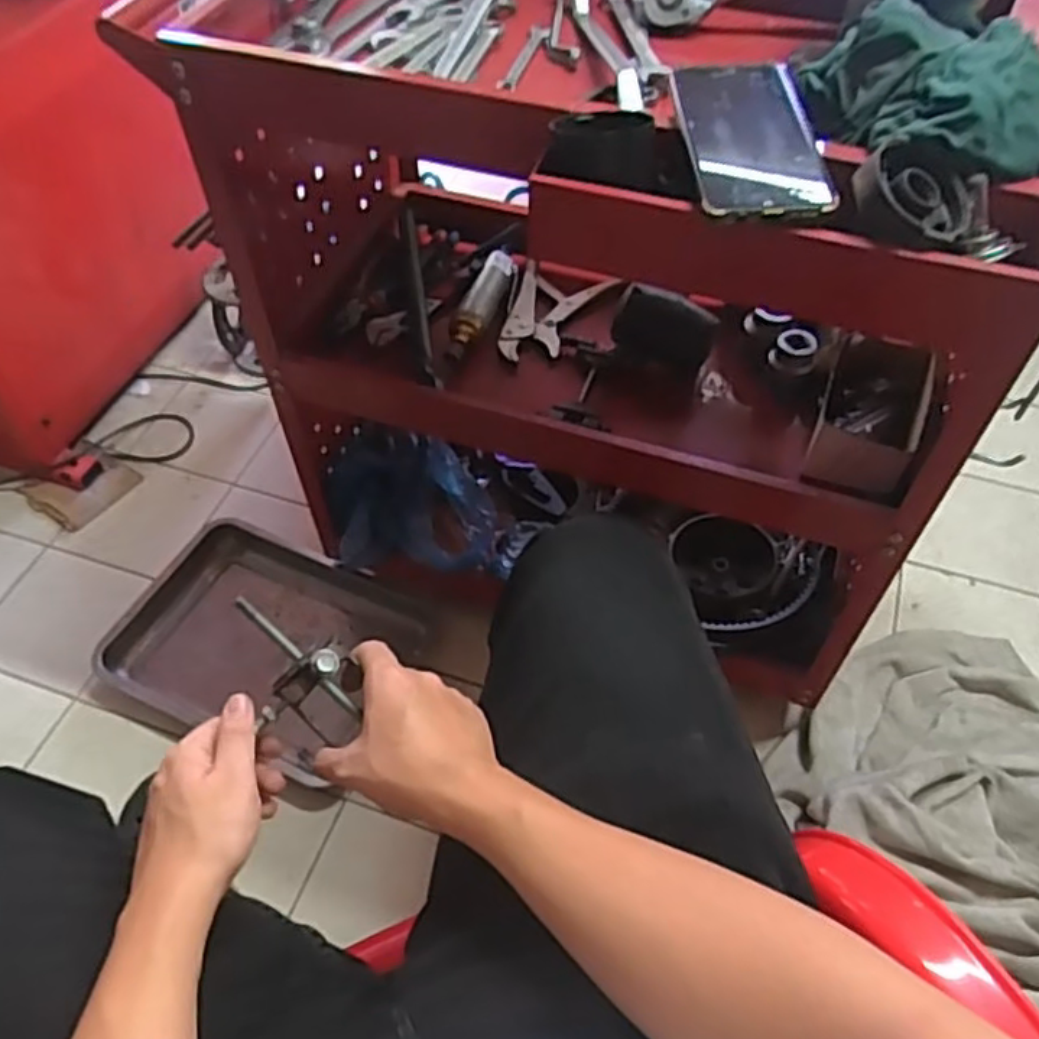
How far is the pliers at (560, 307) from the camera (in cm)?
94.3
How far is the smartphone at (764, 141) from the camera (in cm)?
51.0
